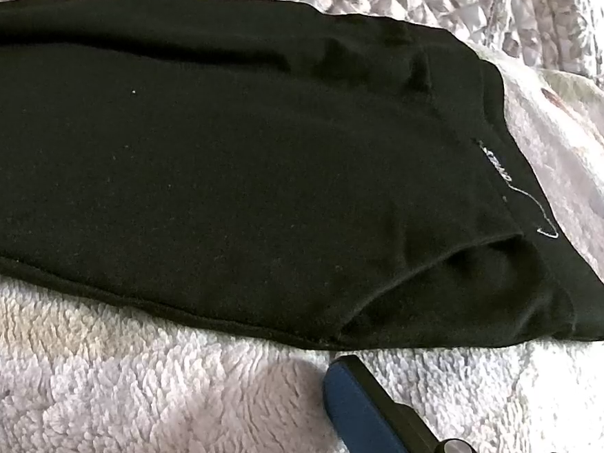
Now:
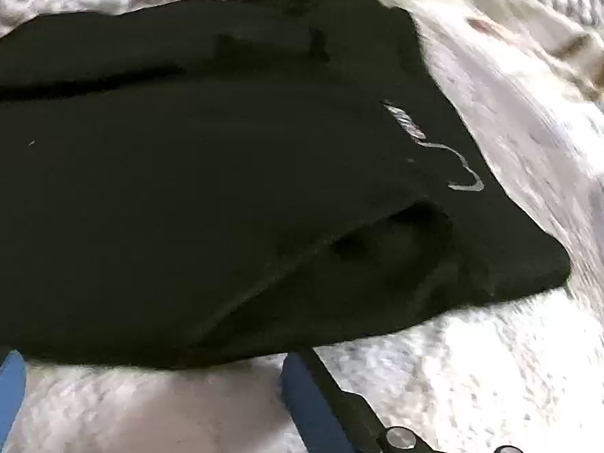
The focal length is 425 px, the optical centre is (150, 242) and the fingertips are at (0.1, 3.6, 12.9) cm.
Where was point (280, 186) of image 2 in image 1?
[401, 192]
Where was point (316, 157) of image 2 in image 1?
[427, 174]
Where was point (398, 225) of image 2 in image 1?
[497, 253]
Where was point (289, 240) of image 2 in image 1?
[415, 244]
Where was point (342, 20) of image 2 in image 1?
[442, 59]
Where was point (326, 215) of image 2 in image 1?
[444, 228]
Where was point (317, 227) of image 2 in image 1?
[439, 237]
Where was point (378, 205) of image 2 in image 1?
[486, 231]
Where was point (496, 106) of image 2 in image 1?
[563, 172]
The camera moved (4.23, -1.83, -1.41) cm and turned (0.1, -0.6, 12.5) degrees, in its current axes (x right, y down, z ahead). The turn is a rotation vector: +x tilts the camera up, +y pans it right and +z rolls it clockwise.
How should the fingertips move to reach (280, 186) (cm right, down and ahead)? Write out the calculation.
Match in image 1: (401, 192)
Lens distortion: too large to triangulate
Depth ~ 15.6 cm
Right of the camera ~ 5.0 cm
Down from the camera ~ -2.2 cm
Offset = (right, down, depth) - fingertips = (5.0, -2.2, 15.6) - (0.1, 3.6, 12.9) = (4.9, -5.8, 2.7) cm
Would closing now pinch that exact spot? no
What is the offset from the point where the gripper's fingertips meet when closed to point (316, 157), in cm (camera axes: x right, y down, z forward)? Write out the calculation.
Match in image 1: (427, 174)
Lens distortion: too large to triangulate
Depth ~ 16.4 cm
Right of the camera ~ 6.9 cm
Down from the camera ~ -3.5 cm
Offset = (right, down, depth) - fingertips = (6.9, -3.5, 16.4) - (0.1, 3.6, 12.9) = (6.8, -7.1, 3.5) cm
Would closing now pinch that exact spot? no
